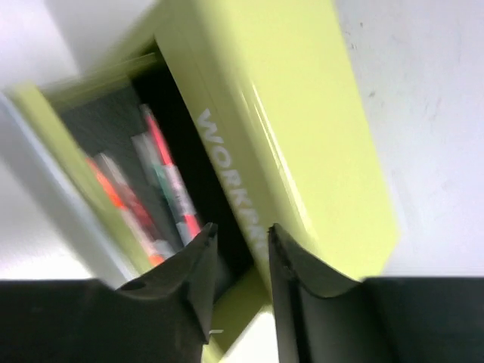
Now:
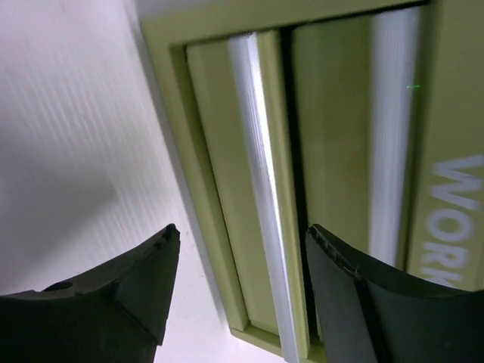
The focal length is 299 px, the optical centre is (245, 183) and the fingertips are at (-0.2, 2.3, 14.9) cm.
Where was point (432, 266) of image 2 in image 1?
[232, 187]
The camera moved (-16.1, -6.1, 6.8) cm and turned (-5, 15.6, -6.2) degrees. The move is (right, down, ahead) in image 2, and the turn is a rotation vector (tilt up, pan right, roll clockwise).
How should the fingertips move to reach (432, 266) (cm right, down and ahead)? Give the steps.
Same point in image 1: (232, 187)
Lens distortion: small
With the camera's turn undone = (232, 187) rotated by (5, -15.6, 6.2) degrees = (148, 154)
Disparity in x = 148 - 432 = -284 px
Pixels from centre = 148 - 245 = -97 px
Depth = (focal length · move right - pixels from centre · move ahead) / disparity = (299 · (-16.1) - (-97) · 6.8) / (-284) = (-4813.9 - (-659.6)) / (-284) = -4154.3 / (-284) = 14.6 cm
Right of the camera ≈ 9.3 cm
Down from the camera ≈ 4.1 cm
From the fingertips = (right, down, depth) - fingertips = (9.3, 4.1, 14.6) - (-0.2, 2.3, 14.9) = (9.5, 1.8, -0.3) cm
Would the fingertips close on that exact spot? no
